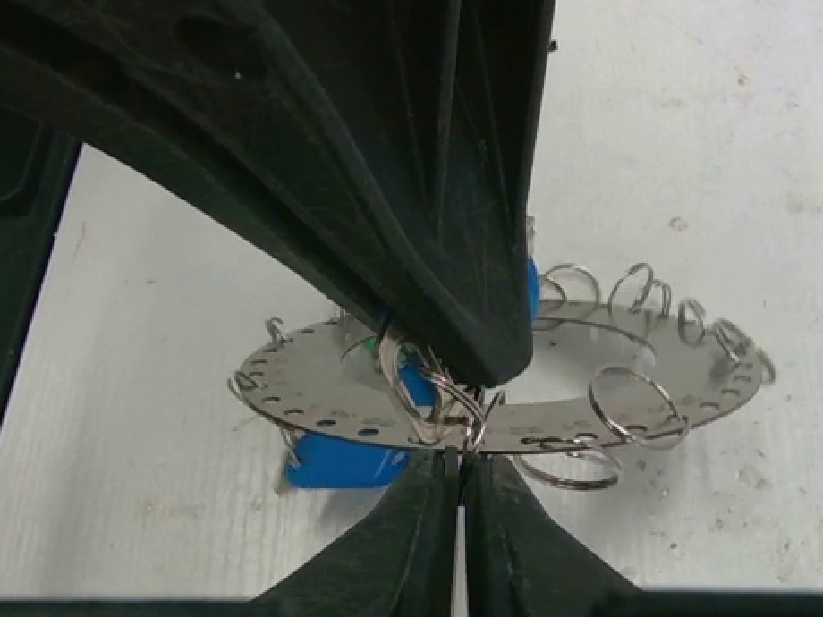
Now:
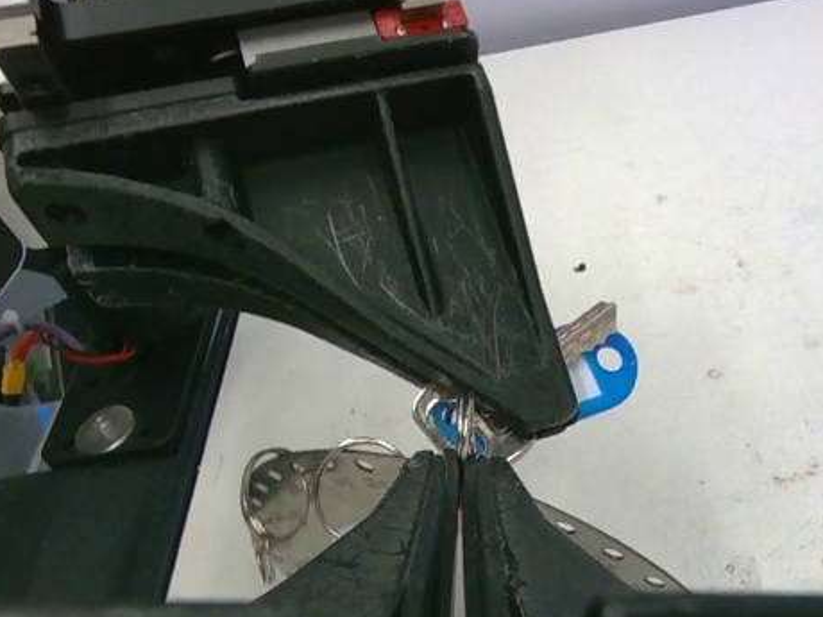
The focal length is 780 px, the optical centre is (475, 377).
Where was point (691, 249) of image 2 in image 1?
[688, 47]
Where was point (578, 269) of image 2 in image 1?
[548, 47]
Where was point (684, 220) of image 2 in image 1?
[688, 4]
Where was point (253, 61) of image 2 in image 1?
out of view
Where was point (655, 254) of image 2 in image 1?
[644, 46]
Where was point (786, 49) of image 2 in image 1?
out of view
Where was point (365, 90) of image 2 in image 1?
moved
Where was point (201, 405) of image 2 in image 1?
[60, 150]
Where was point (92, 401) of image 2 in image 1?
out of view
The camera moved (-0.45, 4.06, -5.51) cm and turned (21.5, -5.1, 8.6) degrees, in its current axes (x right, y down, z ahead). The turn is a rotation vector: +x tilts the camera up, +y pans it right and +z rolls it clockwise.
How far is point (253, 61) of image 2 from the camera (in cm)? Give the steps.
In image 1: out of view, so can't triangulate
Estimated depth ≈ 15.8 cm
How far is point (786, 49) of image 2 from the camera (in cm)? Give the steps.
In image 1: out of view, so can't triangulate
Estimated depth ≈ 52.7 cm
